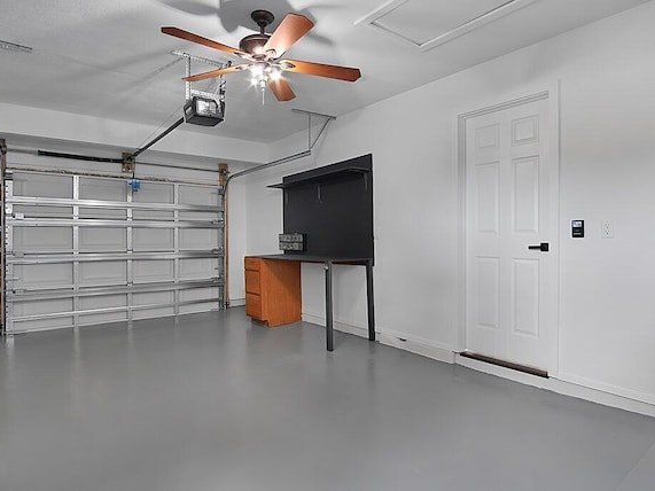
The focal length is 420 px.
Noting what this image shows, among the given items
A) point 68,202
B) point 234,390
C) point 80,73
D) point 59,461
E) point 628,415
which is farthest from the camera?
point 68,202

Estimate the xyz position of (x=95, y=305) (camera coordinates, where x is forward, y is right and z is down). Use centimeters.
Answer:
(583, -314, 82)

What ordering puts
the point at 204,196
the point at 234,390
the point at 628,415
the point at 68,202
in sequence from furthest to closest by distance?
the point at 204,196, the point at 68,202, the point at 234,390, the point at 628,415

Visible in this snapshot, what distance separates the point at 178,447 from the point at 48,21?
2845 mm

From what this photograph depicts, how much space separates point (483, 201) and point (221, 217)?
4.44 meters

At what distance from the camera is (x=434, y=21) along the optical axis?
287 centimetres

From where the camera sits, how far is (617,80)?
275 cm

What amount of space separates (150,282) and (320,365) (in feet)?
11.6

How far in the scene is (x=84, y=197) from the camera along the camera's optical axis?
573 cm

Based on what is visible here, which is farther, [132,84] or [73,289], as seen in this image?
[73,289]

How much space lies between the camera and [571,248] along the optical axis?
9.78 ft

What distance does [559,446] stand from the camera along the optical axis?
7.39 feet

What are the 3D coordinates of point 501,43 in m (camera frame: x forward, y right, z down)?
(3.18, 1.32, -1.53)

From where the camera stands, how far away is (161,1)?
2.63 m

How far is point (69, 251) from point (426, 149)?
460cm

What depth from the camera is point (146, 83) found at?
403 cm

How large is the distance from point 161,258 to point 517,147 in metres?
5.00

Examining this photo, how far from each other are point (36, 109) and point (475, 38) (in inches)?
183

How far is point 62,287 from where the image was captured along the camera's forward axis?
5.55 m

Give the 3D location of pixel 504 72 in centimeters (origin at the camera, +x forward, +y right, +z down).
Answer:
(340, 143, -140)

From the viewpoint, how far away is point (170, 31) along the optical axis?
231 centimetres

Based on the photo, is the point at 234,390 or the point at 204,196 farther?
the point at 204,196

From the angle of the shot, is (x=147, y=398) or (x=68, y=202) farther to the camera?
(x=68, y=202)
